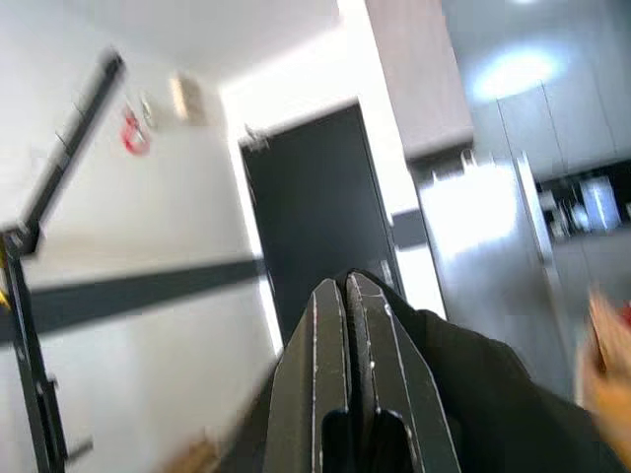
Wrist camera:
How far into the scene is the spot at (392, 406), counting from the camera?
About 6 cm.
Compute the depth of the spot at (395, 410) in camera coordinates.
About 6 cm.
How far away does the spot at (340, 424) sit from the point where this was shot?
About 6 cm.
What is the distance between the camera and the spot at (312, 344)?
About 8 cm.
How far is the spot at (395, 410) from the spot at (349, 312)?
About 3 cm.
